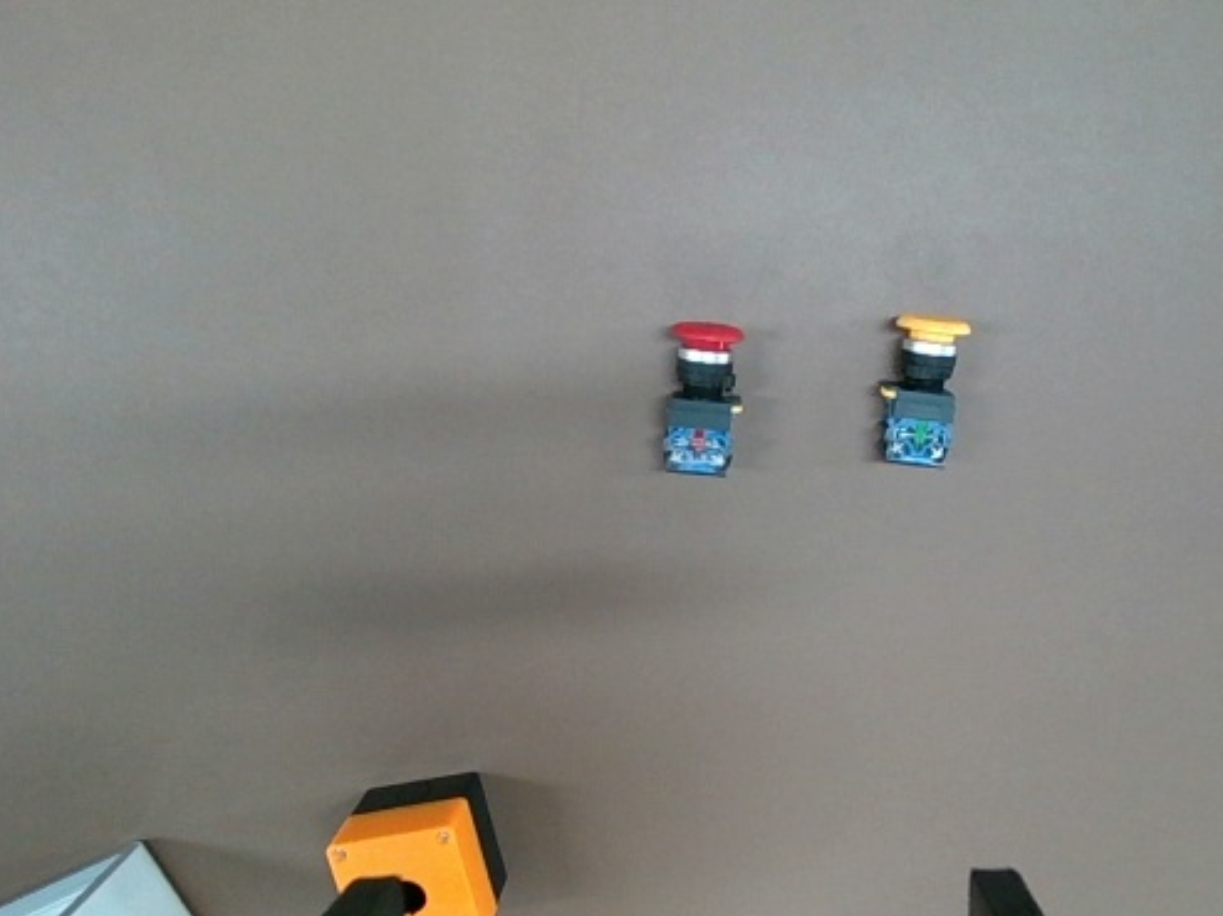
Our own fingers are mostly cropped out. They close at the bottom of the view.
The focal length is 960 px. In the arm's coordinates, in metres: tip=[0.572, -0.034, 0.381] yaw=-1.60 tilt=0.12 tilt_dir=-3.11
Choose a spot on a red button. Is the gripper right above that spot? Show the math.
Red button: pixel (701, 394)
Going straight down, the gripper lands at: (718, 485)
Offset right in the image: about -0.008 m
Offset up in the image: about 0.053 m
Image right, in the arm's axes = (cos(yaw), sin(yaw)) = (cos(-1.60), sin(-1.60)) = (-0.029, -1.000)
Image up, in the arm's axes = (-sin(yaw), cos(yaw)) = (1.000, -0.029)
Move = offset right * image right + offset up * image up = -0.008 * (-0.029, -1.000) + 0.053 * (1.000, -0.029) = (0.053, 0.006) m
New position = tip + move = (0.572, -0.034) + (0.053, 0.006) = (0.625, -0.028) m
Distance to move = sqrt(0.053^2 + 0.006^2) = 0.053 m
Lined up (within 0.02 m)? 0.053 >= 0.02, so no
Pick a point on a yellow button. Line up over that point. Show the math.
Yellow button: pixel (927, 389)
Going straight down, the gripper lands at: (718, 485)
Offset right in the image: about 0.110 m
Offset up in the image: about 0.053 m
Image right, in the arm's axes = (cos(yaw), sin(yaw)) = (cos(-1.60), sin(-1.60)) = (-0.029, -1.000)
Image up, in the arm's axes = (-sin(yaw), cos(yaw)) = (1.000, -0.029)
Move = offset right * image right + offset up * image up = 0.110 * (-0.029, -1.000) + 0.053 * (1.000, -0.029) = (0.050, -0.112) m
New position = tip + move = (0.572, -0.034) + (0.050, -0.112) = (0.622, -0.146) m
Distance to move = sqrt(0.050^2 + (-0.112)^2) = 0.123 m
Lined up before moving (within 0.02 m)? 0.123 >= 0.02, so no
